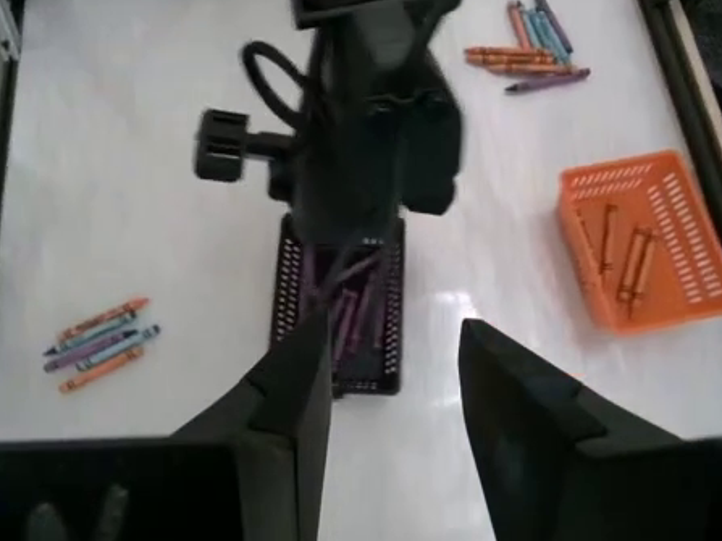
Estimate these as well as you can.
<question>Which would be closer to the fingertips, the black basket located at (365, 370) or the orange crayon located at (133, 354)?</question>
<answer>The black basket</answer>
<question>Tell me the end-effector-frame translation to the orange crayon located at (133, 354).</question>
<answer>21.3 cm to the left, 21.1 cm down, 33.1 cm forward</answer>
